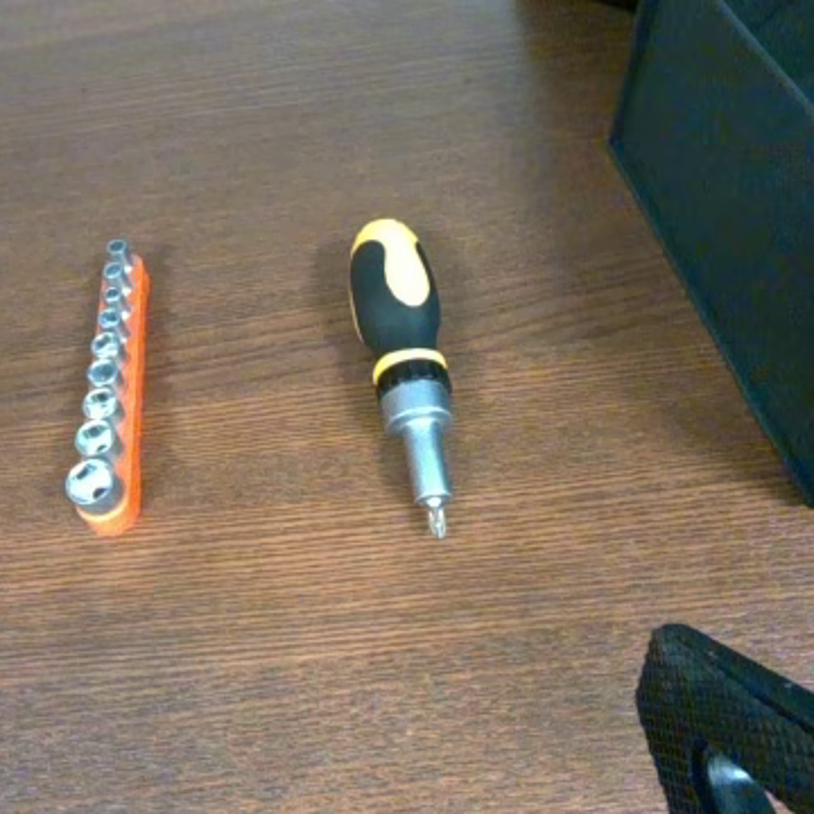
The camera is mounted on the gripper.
Lateral offset direction of the yellow-and-black screwdriver @ (392, 281) relative to the TCP: left or right?
=> right
How far must the jaws travel forward to reach the level of the yellow-and-black screwdriver @ (392, 281)? (Unit: centimeters)
=> 17.1
